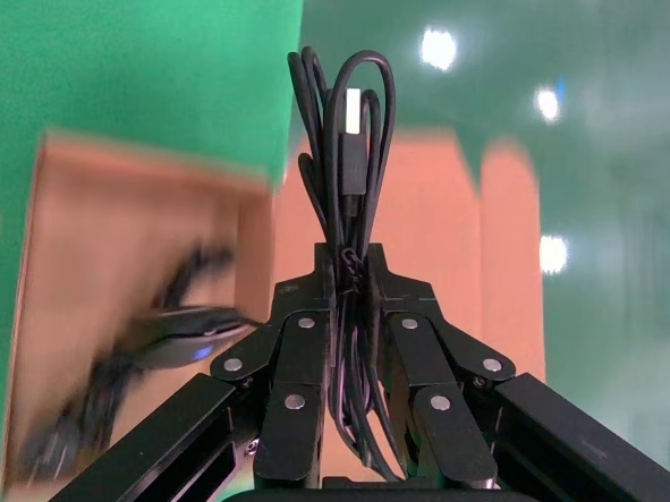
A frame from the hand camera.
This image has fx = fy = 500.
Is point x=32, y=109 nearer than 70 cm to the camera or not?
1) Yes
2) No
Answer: 1
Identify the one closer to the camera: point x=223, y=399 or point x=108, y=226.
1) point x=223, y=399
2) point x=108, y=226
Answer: 1
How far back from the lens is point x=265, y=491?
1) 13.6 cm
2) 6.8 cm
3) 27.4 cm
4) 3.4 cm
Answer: 2
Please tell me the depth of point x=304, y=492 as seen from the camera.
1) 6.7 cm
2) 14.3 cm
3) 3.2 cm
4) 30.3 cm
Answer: 1
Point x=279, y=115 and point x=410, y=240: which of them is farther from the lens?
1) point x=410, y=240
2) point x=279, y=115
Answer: 2
